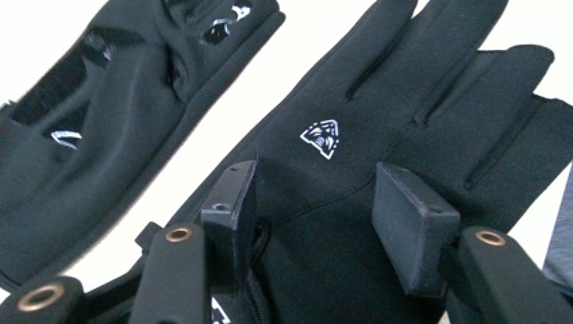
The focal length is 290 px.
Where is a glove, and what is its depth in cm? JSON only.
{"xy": [420, 104], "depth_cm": 10.0}
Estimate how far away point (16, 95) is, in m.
0.177
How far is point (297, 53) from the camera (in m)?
0.144
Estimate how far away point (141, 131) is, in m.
0.133
